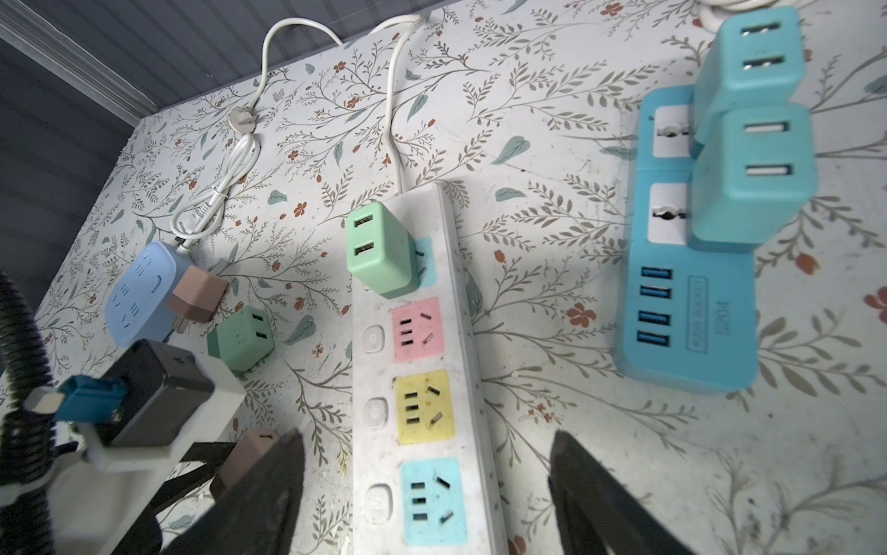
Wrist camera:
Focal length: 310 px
- Should the robot shift its gripper right or left to close the space between the gripper and the teal socket block near (380, 241)?
- left
- To reach the teal socket block near (380, 241), does the gripper need to move down or up in the image?
- up
- Given the fingertips' 4 cm straight-line range, does the white power strip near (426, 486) lie out of range? Yes or no?
- yes
